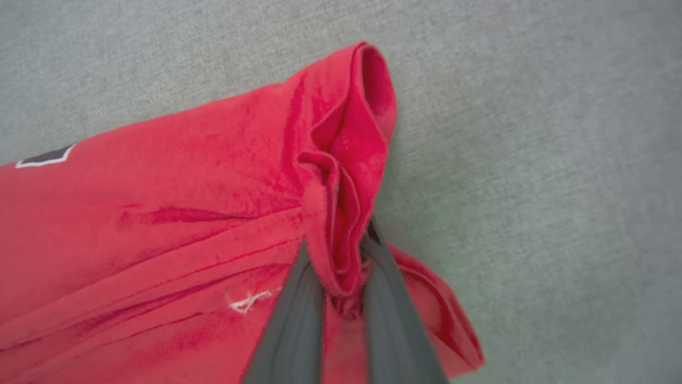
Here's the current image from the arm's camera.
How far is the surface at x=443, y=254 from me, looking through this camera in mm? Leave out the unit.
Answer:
107
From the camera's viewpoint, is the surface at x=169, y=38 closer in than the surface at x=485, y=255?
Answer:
no
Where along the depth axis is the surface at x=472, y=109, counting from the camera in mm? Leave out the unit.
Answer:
108
